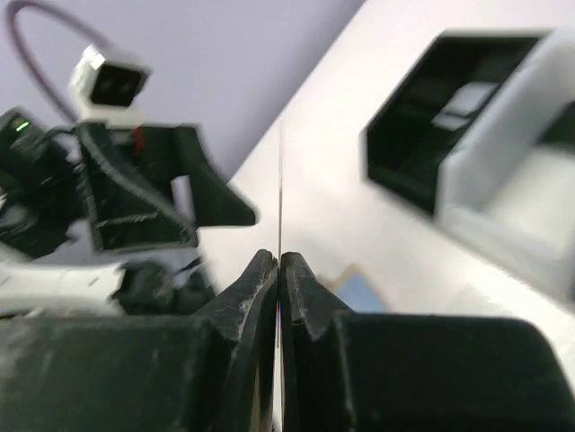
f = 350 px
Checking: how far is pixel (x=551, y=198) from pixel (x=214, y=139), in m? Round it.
0.64 metres
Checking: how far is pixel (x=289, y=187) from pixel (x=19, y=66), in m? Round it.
0.50 metres
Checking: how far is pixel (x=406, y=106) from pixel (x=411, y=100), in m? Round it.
0.01 metres
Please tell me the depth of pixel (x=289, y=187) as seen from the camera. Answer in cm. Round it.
59 centimetres
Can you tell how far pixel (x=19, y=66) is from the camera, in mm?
589 millimetres
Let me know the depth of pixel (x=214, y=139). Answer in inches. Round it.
31 inches
